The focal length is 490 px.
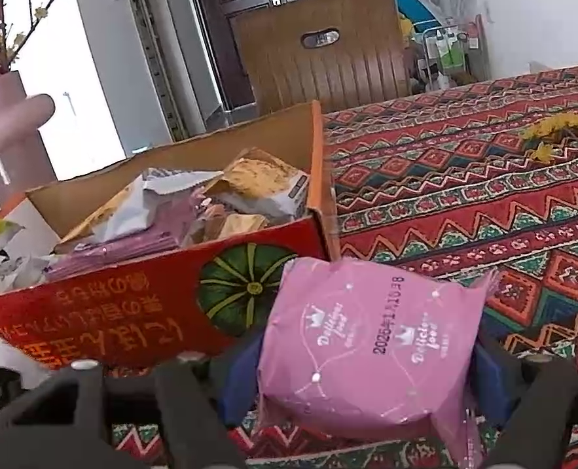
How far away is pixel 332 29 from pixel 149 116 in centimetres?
242.4

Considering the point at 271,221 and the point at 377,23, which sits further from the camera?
the point at 377,23

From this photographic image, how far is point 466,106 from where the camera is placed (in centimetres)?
52.5

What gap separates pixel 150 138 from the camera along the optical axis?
3.191m

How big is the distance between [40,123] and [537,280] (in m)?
0.540

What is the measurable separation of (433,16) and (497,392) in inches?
91.40

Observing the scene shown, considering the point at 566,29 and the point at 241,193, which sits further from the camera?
the point at 566,29

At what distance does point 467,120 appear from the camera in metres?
0.481

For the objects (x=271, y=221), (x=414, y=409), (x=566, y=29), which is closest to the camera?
(x=414, y=409)

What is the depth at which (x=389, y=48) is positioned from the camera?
1.073 m

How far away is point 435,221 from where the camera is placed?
0.317 meters

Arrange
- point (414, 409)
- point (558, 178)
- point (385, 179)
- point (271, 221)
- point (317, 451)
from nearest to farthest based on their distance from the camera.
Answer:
1. point (414, 409)
2. point (317, 451)
3. point (271, 221)
4. point (558, 178)
5. point (385, 179)

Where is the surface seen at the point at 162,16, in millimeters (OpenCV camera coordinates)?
(-1072, -1728, 3572)

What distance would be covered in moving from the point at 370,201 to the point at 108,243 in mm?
208

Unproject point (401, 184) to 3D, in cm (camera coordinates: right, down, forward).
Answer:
(9.0, -4.1, 38.4)

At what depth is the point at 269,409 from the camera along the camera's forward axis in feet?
0.405

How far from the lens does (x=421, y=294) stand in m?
0.131

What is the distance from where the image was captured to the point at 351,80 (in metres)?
1.121

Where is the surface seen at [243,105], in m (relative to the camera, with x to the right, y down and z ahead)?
(-0.471, -1.257, 4.675)

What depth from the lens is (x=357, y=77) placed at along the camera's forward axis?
1117mm

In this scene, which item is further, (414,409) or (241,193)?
(241,193)

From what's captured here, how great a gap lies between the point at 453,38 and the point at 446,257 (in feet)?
5.557

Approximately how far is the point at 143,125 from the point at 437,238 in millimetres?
3099
